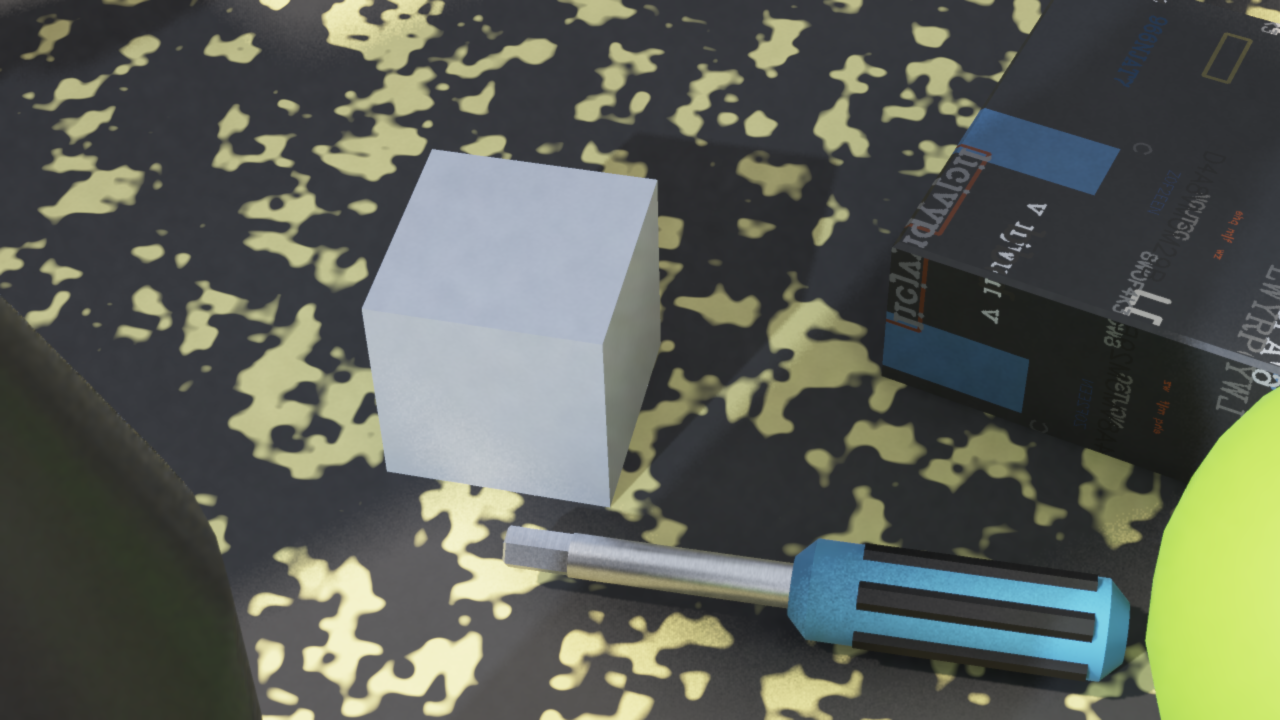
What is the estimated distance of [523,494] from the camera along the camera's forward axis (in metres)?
0.358

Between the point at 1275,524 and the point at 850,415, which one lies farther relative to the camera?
the point at 850,415

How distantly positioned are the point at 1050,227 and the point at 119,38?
0.192 m

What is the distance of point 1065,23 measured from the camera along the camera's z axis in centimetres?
38.9

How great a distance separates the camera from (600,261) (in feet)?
1.121

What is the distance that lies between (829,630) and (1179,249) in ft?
0.269

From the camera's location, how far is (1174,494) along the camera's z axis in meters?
0.356

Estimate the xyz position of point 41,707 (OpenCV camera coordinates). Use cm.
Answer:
(-3.9, 2.3, 14.8)

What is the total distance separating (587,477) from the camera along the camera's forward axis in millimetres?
352

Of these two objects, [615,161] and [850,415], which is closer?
[850,415]

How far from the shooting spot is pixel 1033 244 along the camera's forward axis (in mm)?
351

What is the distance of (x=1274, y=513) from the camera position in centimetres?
27.0

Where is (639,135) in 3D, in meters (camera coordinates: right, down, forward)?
(0.000, -0.041, 0.418)

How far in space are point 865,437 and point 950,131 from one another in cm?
7.8

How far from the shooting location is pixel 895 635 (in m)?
0.326

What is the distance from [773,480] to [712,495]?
1.0cm

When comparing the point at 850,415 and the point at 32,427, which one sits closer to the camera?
the point at 32,427
